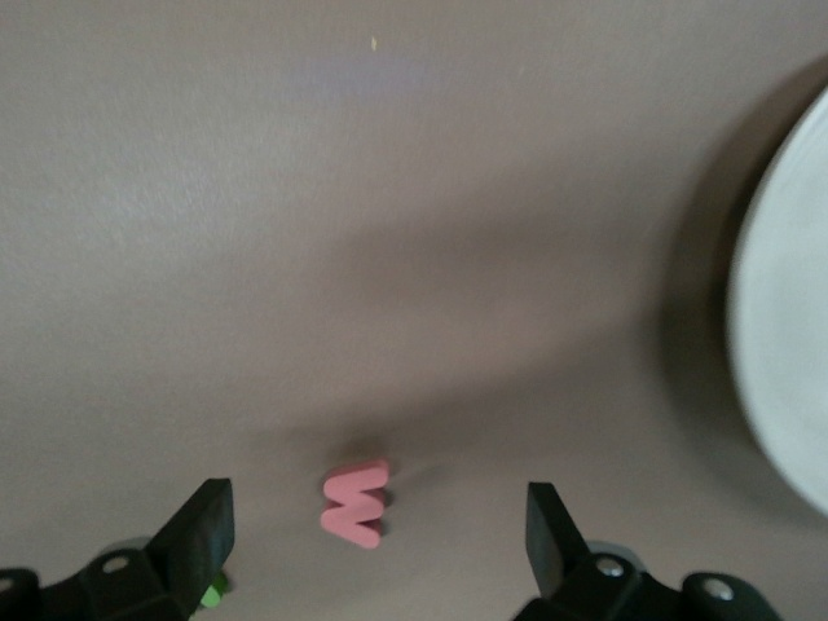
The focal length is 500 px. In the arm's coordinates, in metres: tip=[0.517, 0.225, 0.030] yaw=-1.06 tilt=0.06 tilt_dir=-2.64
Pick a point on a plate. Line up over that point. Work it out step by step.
Plate: pixel (778, 296)
Spot straight below the gripper: (389, 446)
Error right in the image ≈ 0.143 m
Error up in the image ≈ 0.059 m
Image right, in the arm's axes = (cos(yaw), sin(yaw)) = (cos(-1.06), sin(-1.06)) = (0.489, -0.872)
Image up, in the arm's axes = (-sin(yaw), cos(yaw)) = (0.872, 0.489)
Move = error right × image right + error up × image up = 0.143 × (0.489, -0.872) + 0.059 × (0.872, 0.489) = (0.121, -0.096) m
Goal = tip + move = (0.517, 0.225) + (0.121, -0.096) = (0.638, 0.129) m
Distance to move = √(0.121² + (-0.096)²) = 0.154 m
Lined up to begin with (within 0.02 m)? 0.154 ≥ 0.02, so no
